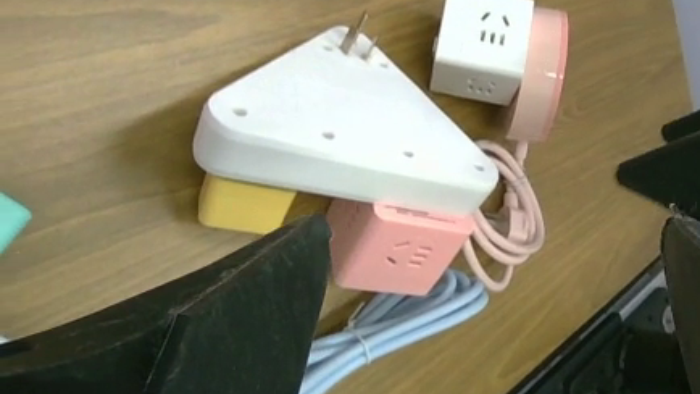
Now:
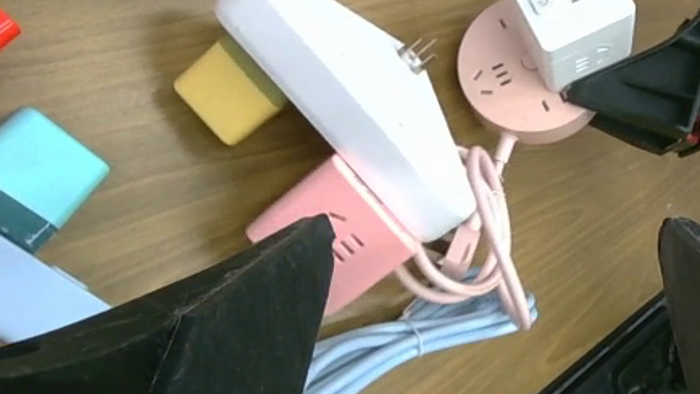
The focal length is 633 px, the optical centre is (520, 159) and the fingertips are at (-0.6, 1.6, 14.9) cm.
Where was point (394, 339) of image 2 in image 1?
[339, 350]
